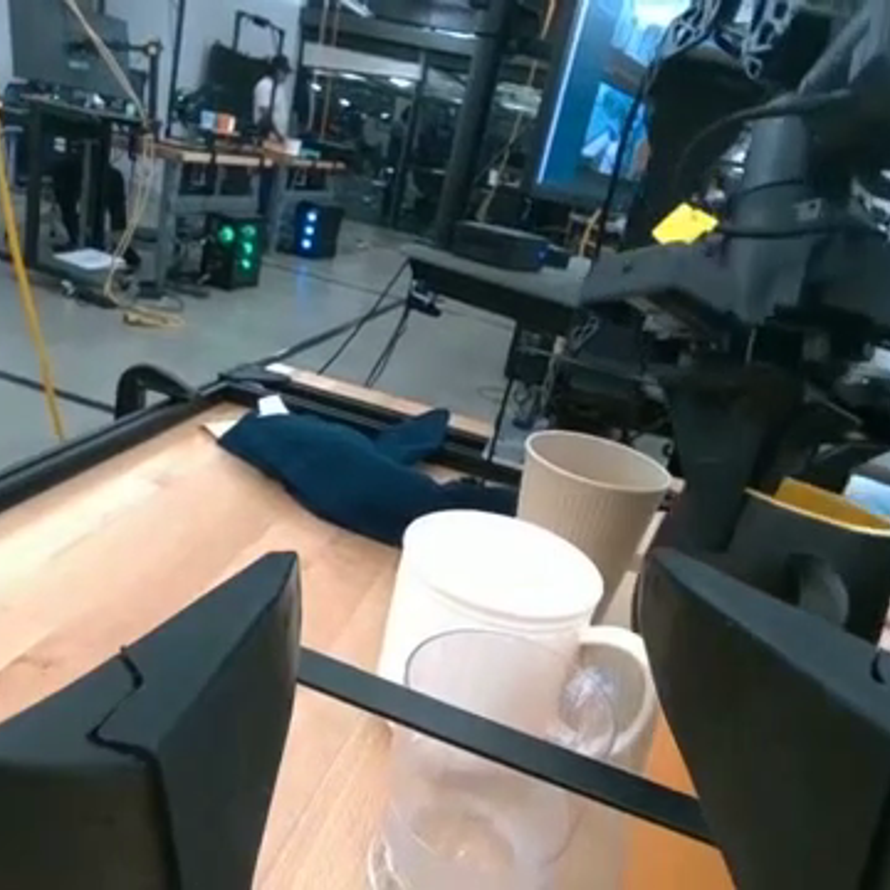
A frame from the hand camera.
### Going 20 centimetres along the direction the fingers point: short of the beige-grey cup at pixel (597, 505) still?
yes

### Sideways distance, fingertips to the beige-grey cup at pixel (597, 505)?
Around 8.7 centimetres right.

